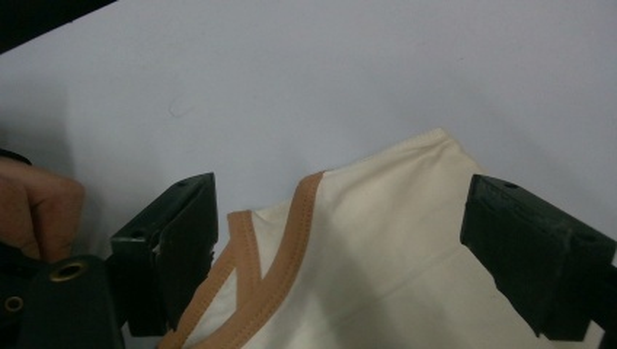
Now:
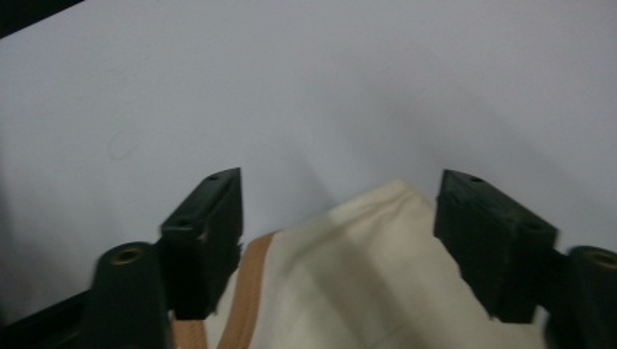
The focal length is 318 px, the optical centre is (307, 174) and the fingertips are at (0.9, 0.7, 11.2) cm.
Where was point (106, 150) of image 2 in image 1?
[168, 109]
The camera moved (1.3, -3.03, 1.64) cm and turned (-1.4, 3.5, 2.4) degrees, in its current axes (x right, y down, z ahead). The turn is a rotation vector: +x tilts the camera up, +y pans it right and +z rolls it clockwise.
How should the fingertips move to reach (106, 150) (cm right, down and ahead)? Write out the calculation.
Same point in image 1: (168, 109)
Lens distortion: small
With the camera's turn undone = (168, 109) rotated by (1.4, -3.5, -2.4) degrees = (141, 105)
Shift in y = 105 - 150 = -45 px
Pixels from centre = 105 - 174 = -69 px
Depth = (focal length * move down - pixels from centre * move ahead) / shift = (318 * (-3.03) - (-69) * 1.64) / (-45) = (-963.54 - (-113.16)) / (-45) = -850.38 / (-45) = 18.9 cm
Right of the camera ≈ -12.1 cm
Down from the camera ≈ -1.4 cm
From the fingertips = (right, down, depth) - fingertips = (-12.1, -1.4, 18.9) - (0.9, 0.7, 11.2) = (-13.0, -2.1, 7.7) cm
If I closed now, would that point be between the fingertips? no
